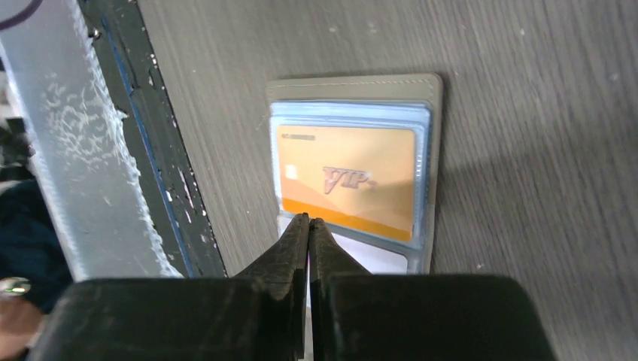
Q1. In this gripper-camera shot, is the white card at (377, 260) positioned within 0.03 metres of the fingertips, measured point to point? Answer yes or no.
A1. No

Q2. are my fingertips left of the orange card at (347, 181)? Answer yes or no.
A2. Yes

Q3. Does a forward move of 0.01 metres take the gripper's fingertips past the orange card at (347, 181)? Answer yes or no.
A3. No

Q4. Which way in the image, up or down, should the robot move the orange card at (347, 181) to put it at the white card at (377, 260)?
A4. Down

